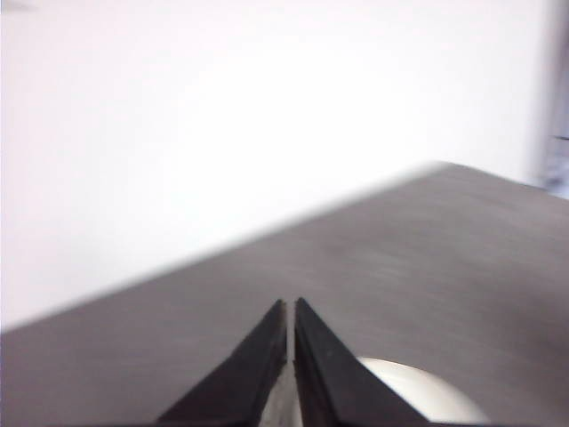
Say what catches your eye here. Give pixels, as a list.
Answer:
- white plate (418, 397)

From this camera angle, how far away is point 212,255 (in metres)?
0.832

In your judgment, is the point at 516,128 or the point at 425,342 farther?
the point at 516,128

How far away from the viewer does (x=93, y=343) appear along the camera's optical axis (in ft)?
2.067

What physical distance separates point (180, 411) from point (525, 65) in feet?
4.267

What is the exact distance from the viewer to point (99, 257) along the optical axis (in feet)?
2.341

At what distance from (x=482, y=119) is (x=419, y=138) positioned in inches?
8.76

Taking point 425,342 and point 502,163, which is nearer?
point 425,342

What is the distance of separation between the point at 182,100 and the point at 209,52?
9.1 centimetres

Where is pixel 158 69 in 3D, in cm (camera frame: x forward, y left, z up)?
(64.0, 20.9, 22.8)

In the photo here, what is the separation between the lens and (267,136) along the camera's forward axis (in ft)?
2.646

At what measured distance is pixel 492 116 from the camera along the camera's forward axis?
1.131 metres

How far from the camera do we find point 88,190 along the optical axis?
2.157 feet

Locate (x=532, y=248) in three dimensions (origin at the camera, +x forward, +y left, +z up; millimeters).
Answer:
(817, -485, -70)

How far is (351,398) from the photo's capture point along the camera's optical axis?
0.072m

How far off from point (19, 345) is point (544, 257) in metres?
0.939

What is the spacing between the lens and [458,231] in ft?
2.893

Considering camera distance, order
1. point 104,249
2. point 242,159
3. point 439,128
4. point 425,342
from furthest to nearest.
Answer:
point 439,128 > point 242,159 > point 104,249 > point 425,342
